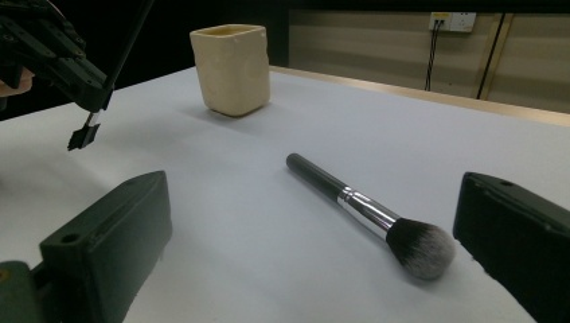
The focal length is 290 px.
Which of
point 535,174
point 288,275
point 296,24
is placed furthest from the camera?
point 296,24

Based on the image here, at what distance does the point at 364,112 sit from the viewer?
0.400m

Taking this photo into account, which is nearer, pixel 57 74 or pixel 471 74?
pixel 57 74

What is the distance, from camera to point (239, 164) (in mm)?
308

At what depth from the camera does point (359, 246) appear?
0.206 metres

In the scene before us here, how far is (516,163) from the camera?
0.909ft

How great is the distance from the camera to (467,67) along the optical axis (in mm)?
1268

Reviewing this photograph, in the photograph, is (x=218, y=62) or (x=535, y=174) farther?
(x=218, y=62)

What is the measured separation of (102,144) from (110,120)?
0.082 m

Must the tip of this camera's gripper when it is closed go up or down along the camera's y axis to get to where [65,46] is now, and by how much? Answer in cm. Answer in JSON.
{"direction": "up", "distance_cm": 10.0}

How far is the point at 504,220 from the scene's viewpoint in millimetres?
72

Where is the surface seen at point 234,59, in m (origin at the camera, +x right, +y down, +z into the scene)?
(-0.063, -0.127, 0.366)

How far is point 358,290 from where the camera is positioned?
0.179 m

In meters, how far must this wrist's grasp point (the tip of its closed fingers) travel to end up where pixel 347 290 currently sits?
0.103

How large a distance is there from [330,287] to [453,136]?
0.243 meters

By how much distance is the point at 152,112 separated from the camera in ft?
1.471

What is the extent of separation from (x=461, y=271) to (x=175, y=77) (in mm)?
594

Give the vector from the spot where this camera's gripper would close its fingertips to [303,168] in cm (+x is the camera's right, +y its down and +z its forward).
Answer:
(0.8, 0.1, 15.9)

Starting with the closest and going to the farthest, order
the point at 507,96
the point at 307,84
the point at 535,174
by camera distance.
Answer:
the point at 535,174, the point at 307,84, the point at 507,96

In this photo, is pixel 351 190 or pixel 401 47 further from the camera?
pixel 401 47

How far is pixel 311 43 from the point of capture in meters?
1.644

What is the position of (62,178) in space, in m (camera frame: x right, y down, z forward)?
(-0.234, 0.018, 0.306)

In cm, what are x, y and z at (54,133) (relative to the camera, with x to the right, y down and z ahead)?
(-32.1, -3.8, 40.4)

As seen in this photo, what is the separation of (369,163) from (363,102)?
0.162m

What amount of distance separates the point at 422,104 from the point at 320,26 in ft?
4.328

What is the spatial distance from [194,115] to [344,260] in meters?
0.318

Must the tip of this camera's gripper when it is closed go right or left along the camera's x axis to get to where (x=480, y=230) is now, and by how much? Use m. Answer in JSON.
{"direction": "right", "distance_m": 0.045}
